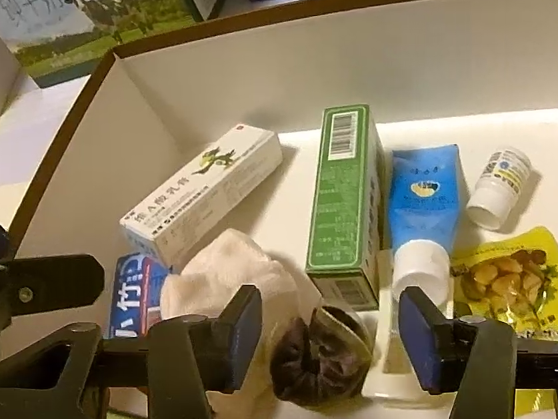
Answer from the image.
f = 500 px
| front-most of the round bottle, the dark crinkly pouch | The dark crinkly pouch |
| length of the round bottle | 0.05 m |
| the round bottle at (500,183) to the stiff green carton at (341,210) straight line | 0.10 m |
